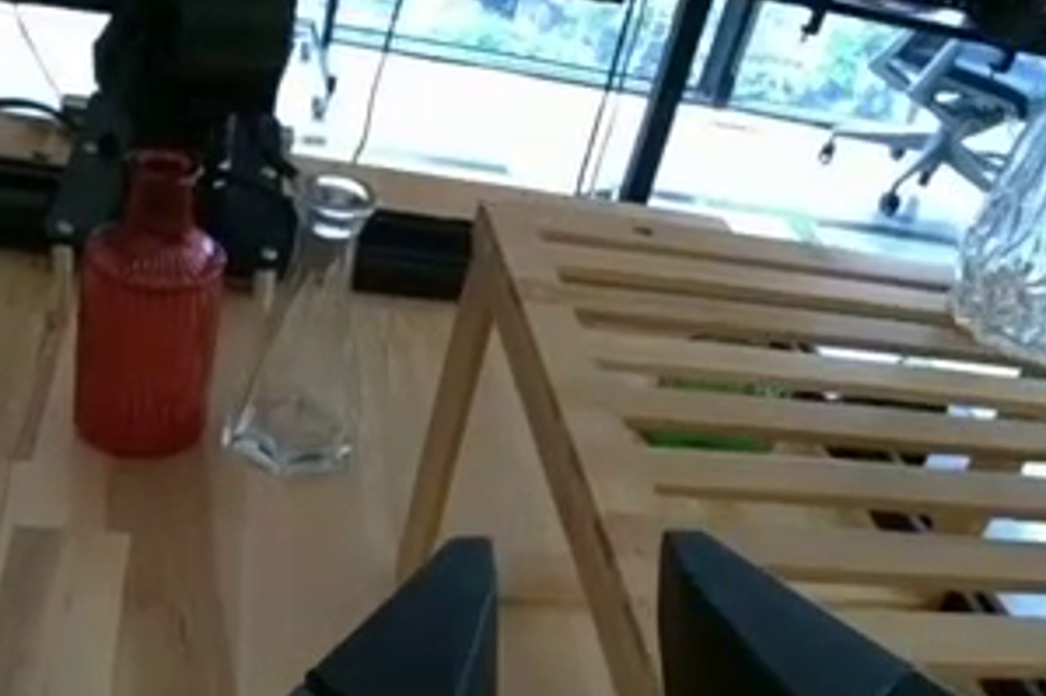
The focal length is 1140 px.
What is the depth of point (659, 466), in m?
0.275
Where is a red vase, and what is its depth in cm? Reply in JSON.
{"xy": [152, 278], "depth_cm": 45.9}
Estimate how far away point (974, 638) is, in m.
0.246
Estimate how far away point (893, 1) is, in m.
2.322
